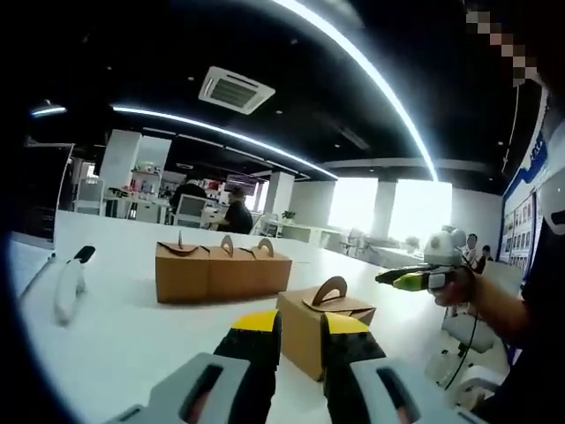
(1) What's the z-distance of the surface at (354, 162) from the camera?
Solution: approximately 14.2 feet
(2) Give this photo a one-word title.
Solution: Boxes
(3) Judging from the image, how far is the lone brown paper box at (311, 325) from the surface at (229, 272)?
Solution: approximately 0.7 feet
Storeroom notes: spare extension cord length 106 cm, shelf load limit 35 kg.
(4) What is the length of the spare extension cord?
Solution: The spare extension cord is 106 cm long.
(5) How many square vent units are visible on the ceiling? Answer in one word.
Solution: One
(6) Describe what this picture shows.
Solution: A gripper with yellow-marked fingers reaches over a white table holding brown cardboard boxes with handles, in an office with a dark ceiling and people in the background.
